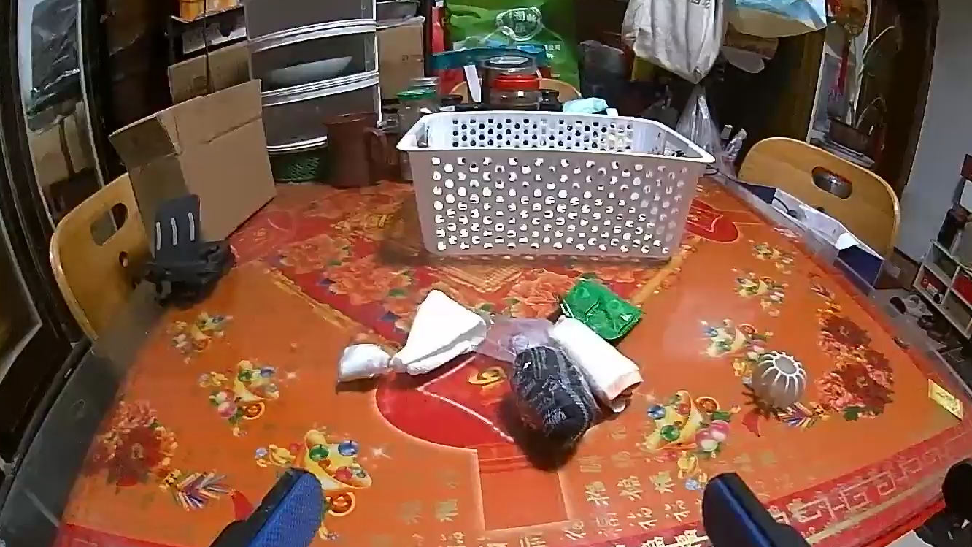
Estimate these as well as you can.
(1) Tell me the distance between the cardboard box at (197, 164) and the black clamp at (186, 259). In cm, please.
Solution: 14.2
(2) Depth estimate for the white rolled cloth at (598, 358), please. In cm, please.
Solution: 29.5
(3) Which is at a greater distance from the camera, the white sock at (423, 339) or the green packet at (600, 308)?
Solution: green packet
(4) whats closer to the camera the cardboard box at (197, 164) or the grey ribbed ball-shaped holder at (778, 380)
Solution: grey ribbed ball-shaped holder
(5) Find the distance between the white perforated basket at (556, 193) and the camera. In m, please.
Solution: 0.392
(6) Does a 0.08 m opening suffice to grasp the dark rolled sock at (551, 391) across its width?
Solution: yes
